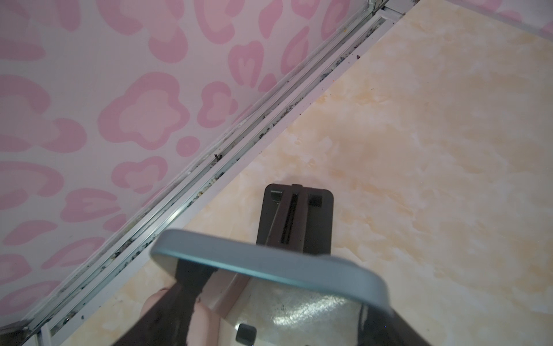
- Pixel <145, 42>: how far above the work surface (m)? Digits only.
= 0.103
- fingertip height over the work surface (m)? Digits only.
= 0.098
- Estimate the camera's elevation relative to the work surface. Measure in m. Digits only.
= 0.201
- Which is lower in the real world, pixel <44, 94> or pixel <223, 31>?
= pixel <223, 31>
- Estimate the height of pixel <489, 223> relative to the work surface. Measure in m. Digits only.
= 0.000
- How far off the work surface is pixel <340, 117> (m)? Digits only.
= 0.000
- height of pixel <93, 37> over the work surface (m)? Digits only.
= 0.125
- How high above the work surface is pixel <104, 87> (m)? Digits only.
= 0.097
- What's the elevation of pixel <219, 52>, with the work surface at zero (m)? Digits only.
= 0.054
